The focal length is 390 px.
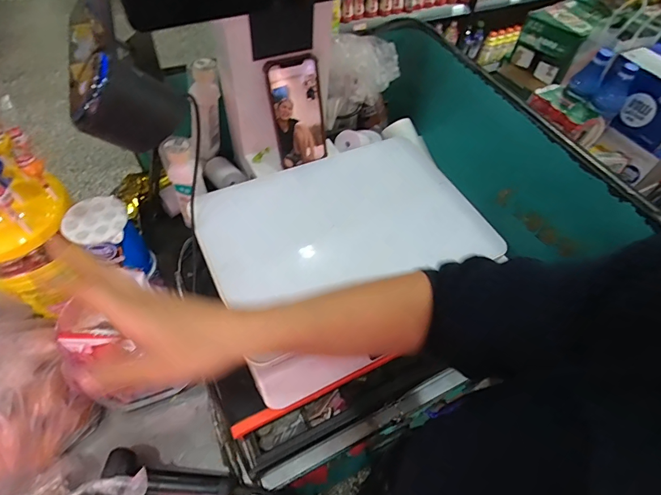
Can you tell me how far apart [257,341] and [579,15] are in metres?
1.680

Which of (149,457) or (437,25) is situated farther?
(437,25)

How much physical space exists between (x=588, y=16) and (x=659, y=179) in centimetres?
62.1

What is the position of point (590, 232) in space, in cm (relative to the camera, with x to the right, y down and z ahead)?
(34.8, -2.0, 51.6)

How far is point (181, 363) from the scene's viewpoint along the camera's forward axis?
0.836 feet

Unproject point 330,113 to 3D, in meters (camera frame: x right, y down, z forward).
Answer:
(0.000, -0.221, 0.635)

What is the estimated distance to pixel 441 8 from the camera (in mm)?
2167

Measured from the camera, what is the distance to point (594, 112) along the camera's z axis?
3.972 feet

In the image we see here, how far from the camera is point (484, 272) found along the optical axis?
33.1 cm

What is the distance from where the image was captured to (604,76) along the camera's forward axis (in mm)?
1231

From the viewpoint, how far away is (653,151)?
4.142 ft

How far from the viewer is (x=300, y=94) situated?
53.1 centimetres

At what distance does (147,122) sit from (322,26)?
258 mm

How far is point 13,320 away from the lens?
1.505 feet

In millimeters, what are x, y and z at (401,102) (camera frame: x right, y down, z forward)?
(140, -286, 761)

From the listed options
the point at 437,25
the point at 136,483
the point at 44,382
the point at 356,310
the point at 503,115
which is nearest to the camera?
the point at 356,310

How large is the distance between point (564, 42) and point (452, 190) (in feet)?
3.712

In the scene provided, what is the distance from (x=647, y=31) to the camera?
4.153ft

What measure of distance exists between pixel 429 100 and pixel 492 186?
19.3cm

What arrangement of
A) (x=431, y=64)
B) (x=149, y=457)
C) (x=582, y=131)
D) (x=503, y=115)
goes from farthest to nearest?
(x=582, y=131)
(x=431, y=64)
(x=503, y=115)
(x=149, y=457)

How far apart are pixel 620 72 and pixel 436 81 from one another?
2.960ft

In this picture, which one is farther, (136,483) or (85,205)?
(85,205)

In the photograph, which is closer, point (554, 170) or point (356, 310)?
point (356, 310)
